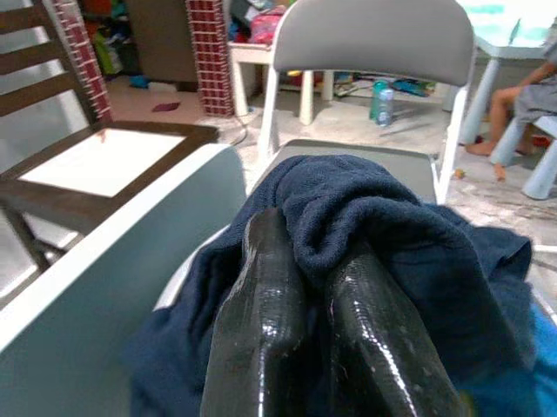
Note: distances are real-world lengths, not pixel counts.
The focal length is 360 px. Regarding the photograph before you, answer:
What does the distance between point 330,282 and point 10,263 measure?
120.5 cm

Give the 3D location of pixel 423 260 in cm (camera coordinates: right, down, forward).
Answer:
(3.3, 1.2, 8.1)

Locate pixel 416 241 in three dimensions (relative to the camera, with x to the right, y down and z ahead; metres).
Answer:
(0.031, 0.008, 0.079)

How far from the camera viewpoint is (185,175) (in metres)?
0.366

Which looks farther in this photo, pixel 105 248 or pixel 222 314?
pixel 105 248

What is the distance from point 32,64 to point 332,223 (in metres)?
1.105

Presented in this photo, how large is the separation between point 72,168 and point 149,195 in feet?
2.066

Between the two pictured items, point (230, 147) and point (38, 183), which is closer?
point (230, 147)

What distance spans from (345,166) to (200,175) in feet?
1.007

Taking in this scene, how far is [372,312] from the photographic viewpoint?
0.059 metres

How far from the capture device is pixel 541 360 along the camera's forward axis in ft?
0.650

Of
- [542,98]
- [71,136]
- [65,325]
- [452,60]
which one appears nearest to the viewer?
[65,325]

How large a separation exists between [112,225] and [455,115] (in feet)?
2.340

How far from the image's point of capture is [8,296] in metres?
0.970

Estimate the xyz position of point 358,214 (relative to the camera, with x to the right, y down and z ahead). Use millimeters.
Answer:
(16, 1, 71)

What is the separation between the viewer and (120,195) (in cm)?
72.9

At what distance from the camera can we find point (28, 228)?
90.3 centimetres

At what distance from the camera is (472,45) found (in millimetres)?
714

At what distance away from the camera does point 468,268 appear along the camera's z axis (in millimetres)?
82

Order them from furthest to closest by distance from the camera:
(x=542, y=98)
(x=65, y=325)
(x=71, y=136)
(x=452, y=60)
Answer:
(x=542, y=98)
(x=71, y=136)
(x=452, y=60)
(x=65, y=325)

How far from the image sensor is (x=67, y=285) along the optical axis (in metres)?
0.251

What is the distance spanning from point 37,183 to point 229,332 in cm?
91.7
